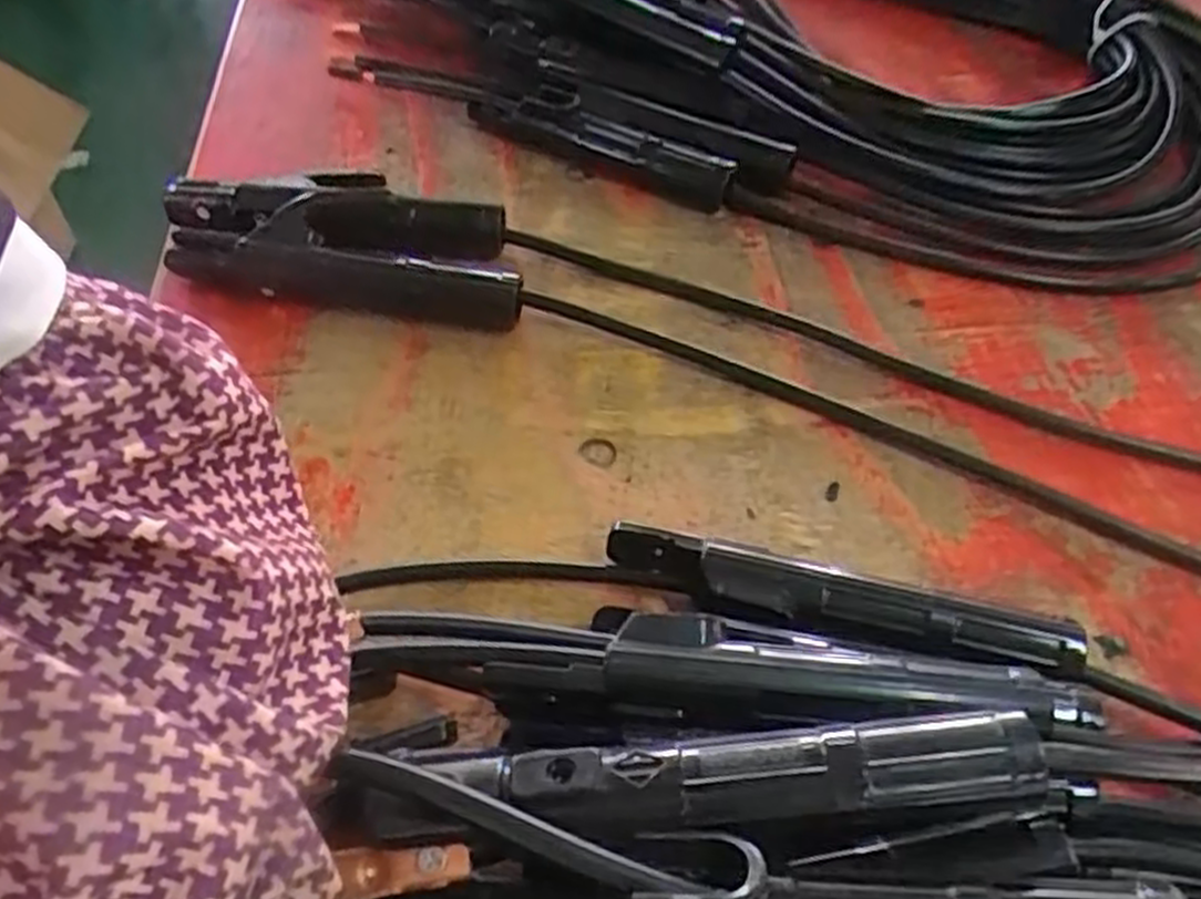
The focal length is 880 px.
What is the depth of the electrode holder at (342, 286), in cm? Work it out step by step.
Opposite edges: (168, 252), (520, 304)
True size: about 19.8 cm
Apparent size = sqrt((520 - 168)^2 + (304 - 252)^2) = 356 px
Depth = focal length * true size / apparent size = 880 * 19.8 / 356 = 48.9 cm
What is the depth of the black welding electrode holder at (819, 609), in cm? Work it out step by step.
Opposite edges: (608, 548), (1087, 661)
True size: about 20.5 cm
Apparent size = sqrt((1087 - 608)^2 + (661 - 548)^2) = 492 px
Depth = focal length * true size / apparent size = 880 * 20.5 / 492 = 36.7 cm
